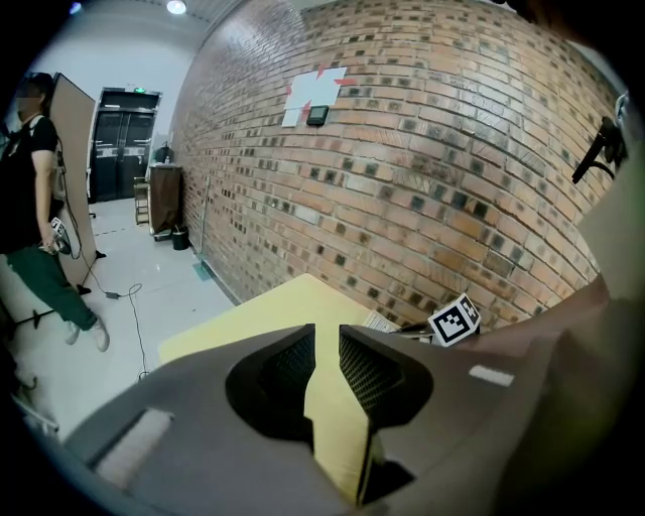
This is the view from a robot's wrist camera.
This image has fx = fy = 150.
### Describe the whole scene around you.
I am over a pale yellow surface beside a brick wall, with a black-and-white patterned marker nearby. White sheets are fixed to the wall with red tape. On the left, a person in a black top and green trousers stands on a light floor, with dark doors in the background.

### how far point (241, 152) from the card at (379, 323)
115.5 cm

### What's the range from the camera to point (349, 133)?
47.5 cm

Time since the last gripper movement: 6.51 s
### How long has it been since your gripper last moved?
It has been 6.51 s since my gripper last moved.

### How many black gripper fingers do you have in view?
I can see two black gripper fingers.

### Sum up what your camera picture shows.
It is a wide-angle view of an indoor room with a brick wall, a yellow surface under my gripper and a person off to the left.

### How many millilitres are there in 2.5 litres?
2500 millilitres

